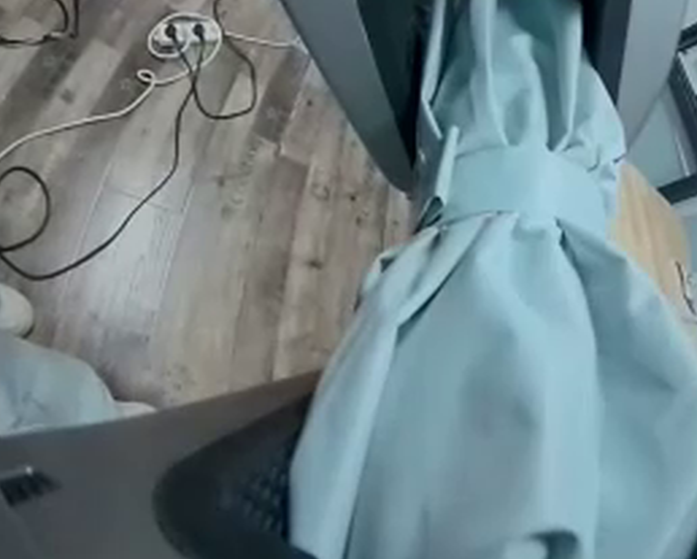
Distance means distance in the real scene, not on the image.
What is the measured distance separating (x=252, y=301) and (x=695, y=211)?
1.823m

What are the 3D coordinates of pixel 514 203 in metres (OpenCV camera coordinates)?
(0.039, -0.017, 0.091)

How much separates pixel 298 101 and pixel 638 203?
1.130 metres

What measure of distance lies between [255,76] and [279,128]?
0.186 metres

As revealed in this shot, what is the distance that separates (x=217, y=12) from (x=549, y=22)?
56.65 inches

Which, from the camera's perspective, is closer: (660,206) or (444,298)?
(444,298)

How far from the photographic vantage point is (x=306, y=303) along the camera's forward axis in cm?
121.3

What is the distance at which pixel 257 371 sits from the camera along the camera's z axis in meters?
1.113

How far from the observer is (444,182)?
0.101 m

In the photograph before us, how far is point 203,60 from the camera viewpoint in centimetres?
115.7

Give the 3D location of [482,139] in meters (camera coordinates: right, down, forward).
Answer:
(0.033, -0.036, 0.099)

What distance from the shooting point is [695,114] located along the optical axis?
1.349 m

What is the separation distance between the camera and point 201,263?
1.095 meters

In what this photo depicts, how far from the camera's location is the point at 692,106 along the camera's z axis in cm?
135.8

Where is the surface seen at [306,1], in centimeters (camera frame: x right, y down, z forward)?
(-1.6, -7.1, 9.7)

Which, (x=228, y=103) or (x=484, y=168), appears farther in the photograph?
(x=228, y=103)

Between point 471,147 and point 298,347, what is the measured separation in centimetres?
110.8

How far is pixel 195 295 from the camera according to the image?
1074 millimetres

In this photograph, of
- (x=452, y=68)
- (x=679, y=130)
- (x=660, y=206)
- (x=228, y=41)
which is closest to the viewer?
(x=452, y=68)

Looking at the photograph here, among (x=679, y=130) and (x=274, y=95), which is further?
(x=679, y=130)

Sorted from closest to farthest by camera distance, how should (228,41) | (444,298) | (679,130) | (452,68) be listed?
(444,298), (452,68), (228,41), (679,130)

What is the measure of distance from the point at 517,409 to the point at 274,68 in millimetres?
1435

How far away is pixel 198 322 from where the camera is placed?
41.96 inches
